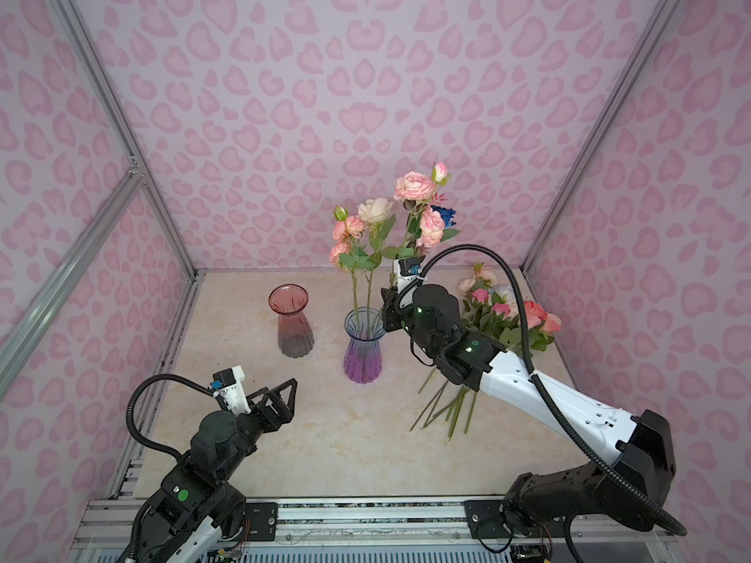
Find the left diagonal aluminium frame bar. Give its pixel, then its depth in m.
(103, 223), 0.786 m
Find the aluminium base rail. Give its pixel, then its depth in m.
(93, 522), 0.778 m
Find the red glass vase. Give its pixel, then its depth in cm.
(295, 338), 93.9 cm
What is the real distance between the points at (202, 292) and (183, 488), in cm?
76.2
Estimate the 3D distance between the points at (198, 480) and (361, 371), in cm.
45.1
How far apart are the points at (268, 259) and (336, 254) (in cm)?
53.1
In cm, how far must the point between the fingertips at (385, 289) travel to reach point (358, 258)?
8.9
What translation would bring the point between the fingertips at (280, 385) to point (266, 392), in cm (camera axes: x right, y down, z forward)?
-1.0, -0.9, -9.2
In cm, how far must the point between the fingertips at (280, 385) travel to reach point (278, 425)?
10.9
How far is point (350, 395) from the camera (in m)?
0.94
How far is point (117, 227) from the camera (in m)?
0.90
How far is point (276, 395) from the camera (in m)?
0.65
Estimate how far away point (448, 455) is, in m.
0.84
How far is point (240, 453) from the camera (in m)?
0.60
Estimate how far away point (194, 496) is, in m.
0.53
